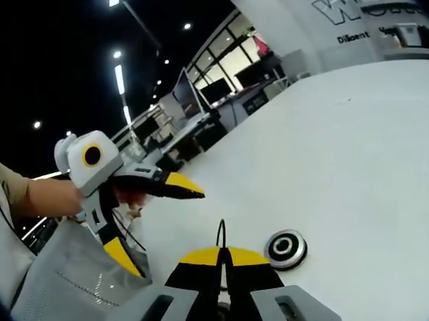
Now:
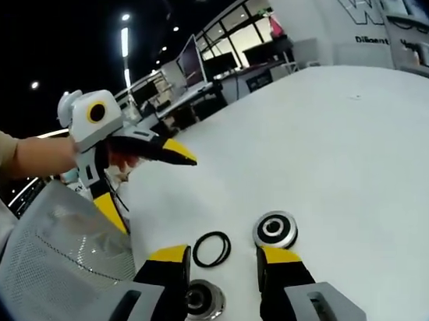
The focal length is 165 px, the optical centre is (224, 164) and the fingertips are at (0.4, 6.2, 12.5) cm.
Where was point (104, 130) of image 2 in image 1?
[104, 172]
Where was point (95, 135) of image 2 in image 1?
[95, 178]
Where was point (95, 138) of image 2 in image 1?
[96, 181]
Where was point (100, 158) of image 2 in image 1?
[105, 201]
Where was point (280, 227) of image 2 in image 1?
[289, 245]
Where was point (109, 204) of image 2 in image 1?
[119, 249]
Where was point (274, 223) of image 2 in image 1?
[283, 241]
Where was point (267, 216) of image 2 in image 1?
[276, 236]
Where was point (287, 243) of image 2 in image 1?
[297, 259]
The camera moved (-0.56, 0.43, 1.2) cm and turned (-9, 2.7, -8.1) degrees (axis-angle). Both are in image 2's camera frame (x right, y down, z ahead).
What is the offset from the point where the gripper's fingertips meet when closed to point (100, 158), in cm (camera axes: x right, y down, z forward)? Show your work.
Same point in image 1: (105, 201)
Lens distortion: too large to triangulate
Depth by eye: about 17.9 cm
Right of the camera: about -16.9 cm
Down from the camera: about -0.9 cm
Offset = (right, down, depth) - fingertips = (-16.9, -0.9, 17.9) - (0.4, 6.2, 12.5) = (-17.3, -7.1, 5.4) cm
Is that point where the fingertips would close? no
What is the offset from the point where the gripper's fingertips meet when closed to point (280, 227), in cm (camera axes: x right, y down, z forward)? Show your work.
Same point in image 1: (289, 245)
Lens distortion: too large to triangulate
Depth by eye: about 13.6 cm
Right of the camera: about 5.1 cm
Down from the camera: about 5.7 cm
Offset = (right, down, depth) - fingertips = (5.1, 5.7, 13.6) - (0.4, 6.2, 12.5) = (4.7, -0.5, 1.1) cm
Is that point where the fingertips would close? maybe
